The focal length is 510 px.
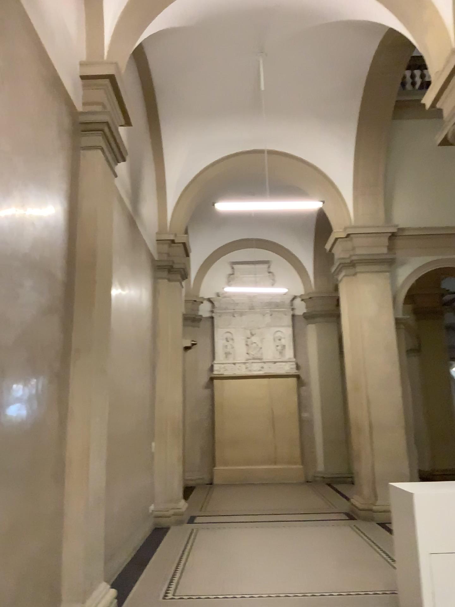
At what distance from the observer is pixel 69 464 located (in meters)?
3.79

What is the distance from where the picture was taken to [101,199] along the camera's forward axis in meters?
4.44

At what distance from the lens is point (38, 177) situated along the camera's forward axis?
11.2ft

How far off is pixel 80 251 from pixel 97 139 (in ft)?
3.60

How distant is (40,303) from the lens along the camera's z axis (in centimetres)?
340

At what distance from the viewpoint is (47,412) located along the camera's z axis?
3.49 m

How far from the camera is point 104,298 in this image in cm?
429

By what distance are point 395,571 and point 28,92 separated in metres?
4.59

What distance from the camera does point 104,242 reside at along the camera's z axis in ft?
14.3

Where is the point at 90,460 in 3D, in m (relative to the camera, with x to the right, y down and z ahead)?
(-1.08, 1.24, 3.96)

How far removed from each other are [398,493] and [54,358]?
2.87 m

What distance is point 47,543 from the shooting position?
3.43m

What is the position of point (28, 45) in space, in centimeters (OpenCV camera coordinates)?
(-133, -170, 336)

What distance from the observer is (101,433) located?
160 inches

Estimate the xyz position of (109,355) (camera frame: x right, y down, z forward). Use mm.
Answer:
(-1033, 466, 4383)
